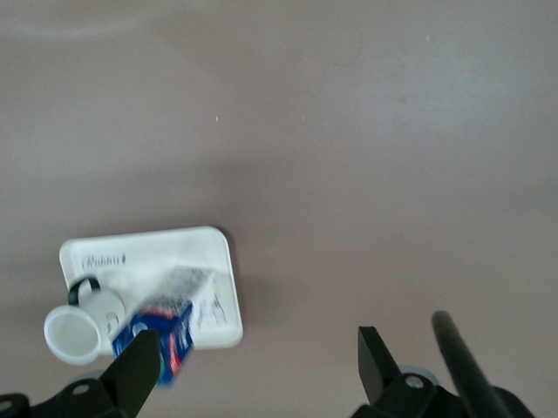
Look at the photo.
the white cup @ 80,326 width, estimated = 84 millimetres
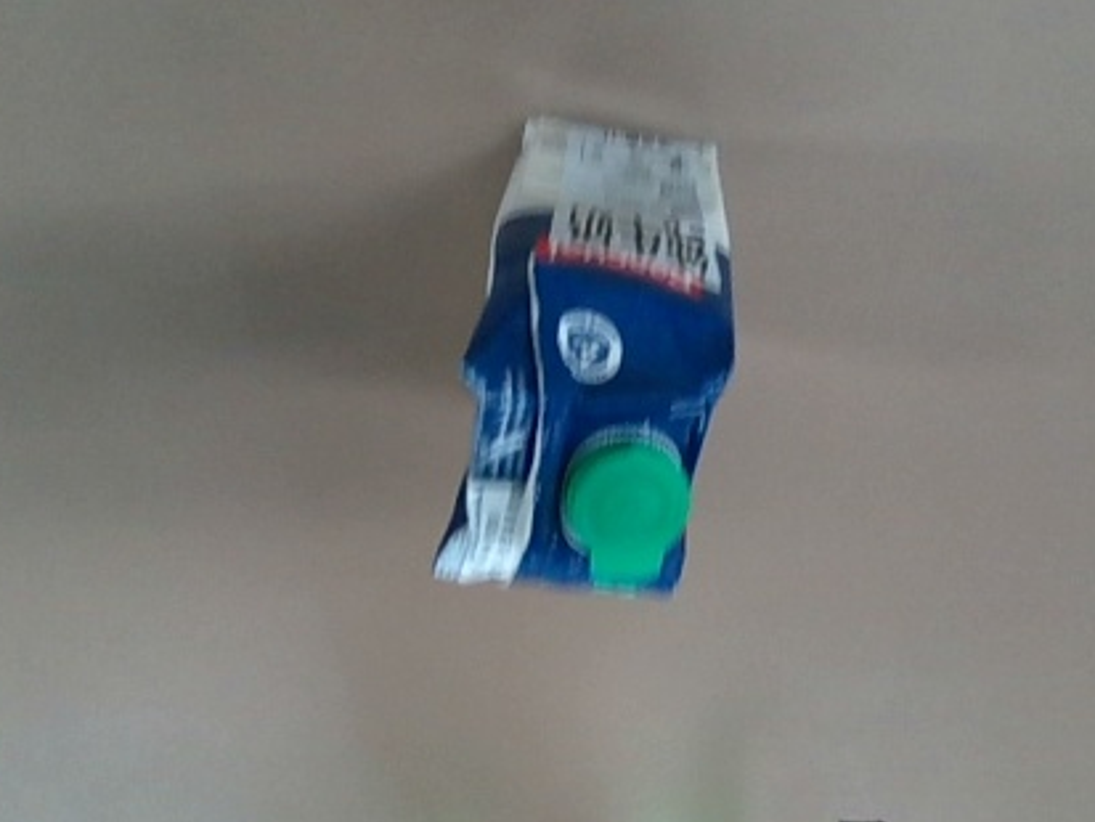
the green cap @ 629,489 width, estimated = 31 millimetres
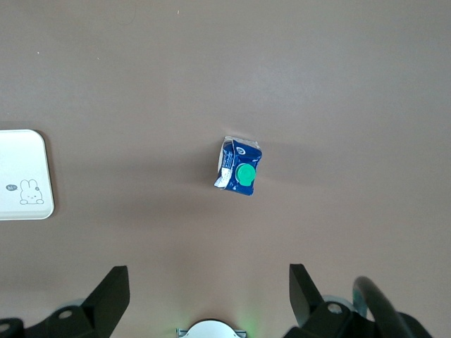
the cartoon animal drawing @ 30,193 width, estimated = 49 millimetres
